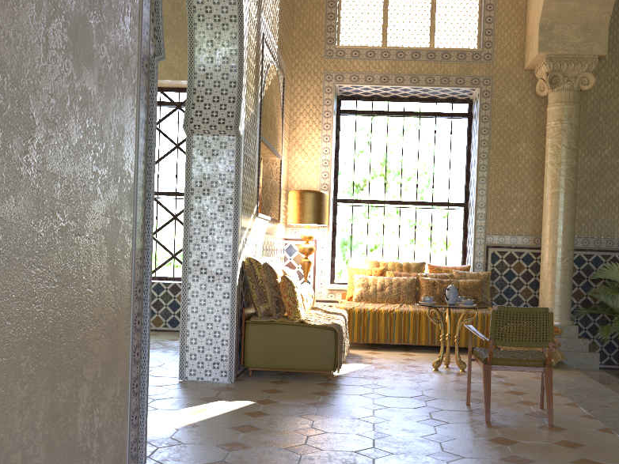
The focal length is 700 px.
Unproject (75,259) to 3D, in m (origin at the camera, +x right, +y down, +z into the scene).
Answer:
(-1.35, 0.16, 4.12)

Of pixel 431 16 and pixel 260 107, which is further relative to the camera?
pixel 431 16

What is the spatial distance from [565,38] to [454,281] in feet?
15.5

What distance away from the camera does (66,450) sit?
404cm

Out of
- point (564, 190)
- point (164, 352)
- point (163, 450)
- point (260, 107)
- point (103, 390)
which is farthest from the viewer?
point (564, 190)

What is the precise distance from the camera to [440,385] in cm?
903

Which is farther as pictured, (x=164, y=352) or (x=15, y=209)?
(x=164, y=352)

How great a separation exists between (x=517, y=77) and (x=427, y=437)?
9116mm

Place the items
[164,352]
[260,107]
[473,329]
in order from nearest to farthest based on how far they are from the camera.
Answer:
[473,329] < [260,107] < [164,352]

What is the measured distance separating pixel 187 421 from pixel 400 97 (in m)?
9.65

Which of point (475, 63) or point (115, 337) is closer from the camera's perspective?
point (115, 337)

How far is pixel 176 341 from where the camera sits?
1248cm

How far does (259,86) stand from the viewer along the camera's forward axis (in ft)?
33.5

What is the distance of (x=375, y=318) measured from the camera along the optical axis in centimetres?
1227

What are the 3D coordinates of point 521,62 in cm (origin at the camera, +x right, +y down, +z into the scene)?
(407, -327, 1352)

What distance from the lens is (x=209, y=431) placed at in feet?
21.0

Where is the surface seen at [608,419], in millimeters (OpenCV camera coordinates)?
(3224, 2022, 7338)

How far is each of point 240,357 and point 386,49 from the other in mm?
7244

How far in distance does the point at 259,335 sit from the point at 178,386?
1.25 metres

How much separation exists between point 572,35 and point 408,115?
359 centimetres

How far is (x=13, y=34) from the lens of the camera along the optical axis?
134 inches

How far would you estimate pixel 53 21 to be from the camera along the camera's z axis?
3.80 metres

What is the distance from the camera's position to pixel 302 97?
45.5ft
